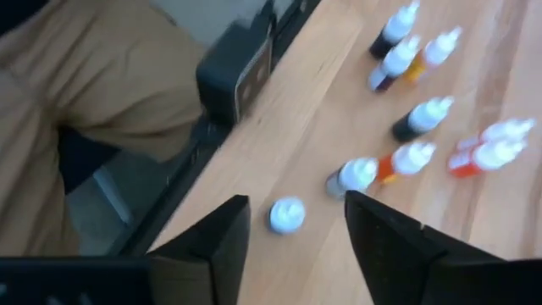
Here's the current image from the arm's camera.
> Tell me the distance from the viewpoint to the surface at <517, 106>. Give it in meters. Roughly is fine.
0.24 meters
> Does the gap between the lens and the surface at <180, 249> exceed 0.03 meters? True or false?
true
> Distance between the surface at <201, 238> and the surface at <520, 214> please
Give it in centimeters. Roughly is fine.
25 centimeters
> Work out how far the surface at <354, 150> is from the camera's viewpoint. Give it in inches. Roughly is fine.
8 inches
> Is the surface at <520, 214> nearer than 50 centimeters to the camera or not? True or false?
true
